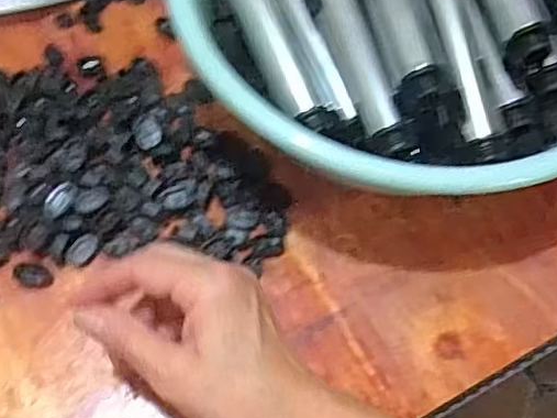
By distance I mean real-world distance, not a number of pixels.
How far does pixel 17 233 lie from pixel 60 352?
0.083 m

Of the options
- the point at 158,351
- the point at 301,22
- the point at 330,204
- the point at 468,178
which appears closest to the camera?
the point at 158,351

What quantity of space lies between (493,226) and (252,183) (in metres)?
0.161

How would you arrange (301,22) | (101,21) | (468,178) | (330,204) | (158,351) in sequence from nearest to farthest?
(158,351) < (468,178) < (301,22) < (330,204) < (101,21)

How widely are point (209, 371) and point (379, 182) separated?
14.1 cm

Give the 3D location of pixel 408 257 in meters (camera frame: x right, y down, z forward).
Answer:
(0.082, 0.032, 0.427)

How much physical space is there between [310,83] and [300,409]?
0.189m

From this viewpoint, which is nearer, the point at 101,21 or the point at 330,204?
the point at 330,204

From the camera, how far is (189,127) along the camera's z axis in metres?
0.449

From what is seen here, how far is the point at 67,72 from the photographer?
458mm

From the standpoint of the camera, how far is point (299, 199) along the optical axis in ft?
1.434

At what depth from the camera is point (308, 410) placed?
29.0cm

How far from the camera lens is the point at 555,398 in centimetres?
104.2

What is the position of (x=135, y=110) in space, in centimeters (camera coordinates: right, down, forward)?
(-9.9, -6.7, 44.9)

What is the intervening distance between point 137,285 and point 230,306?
0.164ft

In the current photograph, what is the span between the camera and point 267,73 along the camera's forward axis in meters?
0.390

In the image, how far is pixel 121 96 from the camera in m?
0.453

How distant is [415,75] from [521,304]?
0.168 m

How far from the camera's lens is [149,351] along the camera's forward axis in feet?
0.979

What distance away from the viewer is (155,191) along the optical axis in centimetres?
42.3

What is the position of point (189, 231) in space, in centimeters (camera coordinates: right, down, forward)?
(-5.7, 1.5, 40.8)

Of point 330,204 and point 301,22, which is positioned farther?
point 330,204

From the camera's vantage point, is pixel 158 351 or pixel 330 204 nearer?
pixel 158 351
